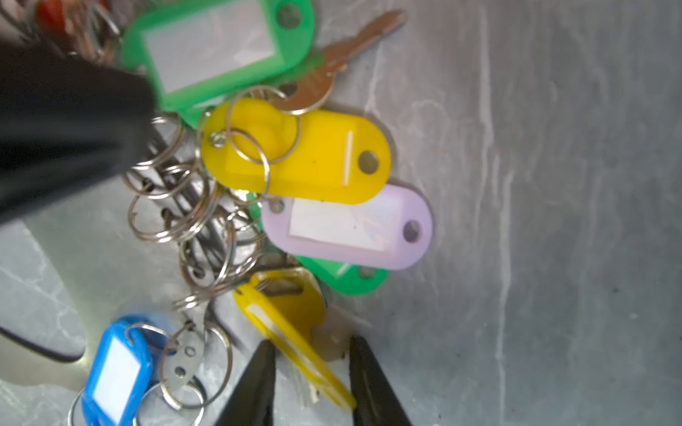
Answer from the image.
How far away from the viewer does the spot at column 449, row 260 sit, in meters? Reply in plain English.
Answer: I'd estimate 0.092 metres.
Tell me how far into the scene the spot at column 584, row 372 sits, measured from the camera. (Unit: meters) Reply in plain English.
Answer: Maybe 0.105 metres.
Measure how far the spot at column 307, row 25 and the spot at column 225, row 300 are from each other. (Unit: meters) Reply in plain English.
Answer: About 0.083 metres, straight-line.
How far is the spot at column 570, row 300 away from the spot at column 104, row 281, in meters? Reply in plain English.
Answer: It comes to 0.151 metres.
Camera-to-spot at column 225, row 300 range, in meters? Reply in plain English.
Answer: Close to 0.095 metres.
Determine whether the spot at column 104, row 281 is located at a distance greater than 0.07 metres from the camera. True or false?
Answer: true
